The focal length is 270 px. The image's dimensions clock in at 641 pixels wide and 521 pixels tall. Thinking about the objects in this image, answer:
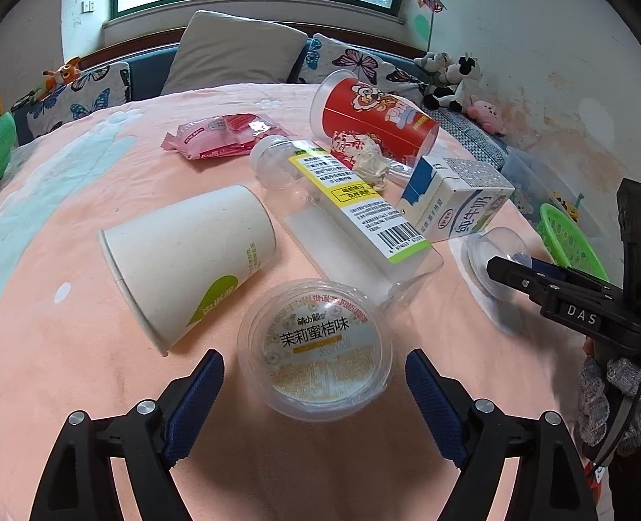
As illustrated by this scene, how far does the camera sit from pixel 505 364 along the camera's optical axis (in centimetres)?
15.5

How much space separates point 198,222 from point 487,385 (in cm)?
20.1

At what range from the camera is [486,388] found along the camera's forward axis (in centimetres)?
14.1

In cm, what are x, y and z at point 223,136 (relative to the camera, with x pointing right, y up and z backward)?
(-9.1, 11.9, -22.6)

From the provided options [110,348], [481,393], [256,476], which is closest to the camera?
[256,476]

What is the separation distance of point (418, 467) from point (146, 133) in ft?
1.418

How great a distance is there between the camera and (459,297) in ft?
0.611

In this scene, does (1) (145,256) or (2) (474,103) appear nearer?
(1) (145,256)

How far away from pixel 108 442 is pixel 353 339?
0.106 meters

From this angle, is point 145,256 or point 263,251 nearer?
point 145,256

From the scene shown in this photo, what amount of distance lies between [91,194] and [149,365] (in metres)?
0.206

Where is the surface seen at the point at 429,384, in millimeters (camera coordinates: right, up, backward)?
(41, -45, -86)

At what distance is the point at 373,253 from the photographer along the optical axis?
13.0 cm

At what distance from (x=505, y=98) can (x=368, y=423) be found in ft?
4.699

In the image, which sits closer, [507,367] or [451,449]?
[451,449]

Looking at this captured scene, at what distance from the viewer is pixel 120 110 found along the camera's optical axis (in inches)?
13.10

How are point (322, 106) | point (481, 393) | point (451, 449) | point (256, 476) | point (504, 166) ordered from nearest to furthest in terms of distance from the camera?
point (451, 449)
point (256, 476)
point (481, 393)
point (322, 106)
point (504, 166)

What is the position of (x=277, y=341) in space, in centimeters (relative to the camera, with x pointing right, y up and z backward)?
(-1.9, -3.5, -11.3)

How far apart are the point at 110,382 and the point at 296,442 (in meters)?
0.110

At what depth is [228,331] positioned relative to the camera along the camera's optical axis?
14.1 centimetres

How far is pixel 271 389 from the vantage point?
10.1cm

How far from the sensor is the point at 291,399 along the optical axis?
0.325 feet

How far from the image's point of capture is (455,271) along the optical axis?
0.202 m
